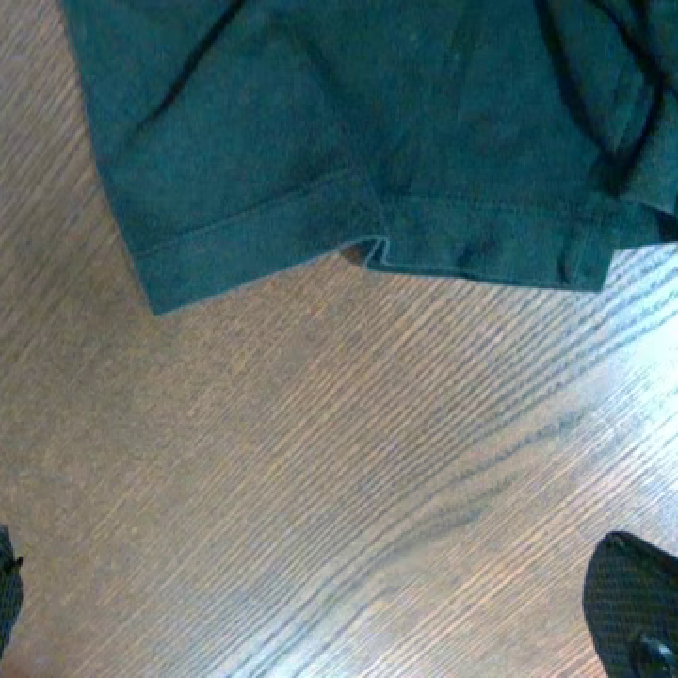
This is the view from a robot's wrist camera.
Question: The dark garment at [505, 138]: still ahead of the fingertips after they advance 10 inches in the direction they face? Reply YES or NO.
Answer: NO

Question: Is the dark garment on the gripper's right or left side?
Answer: right

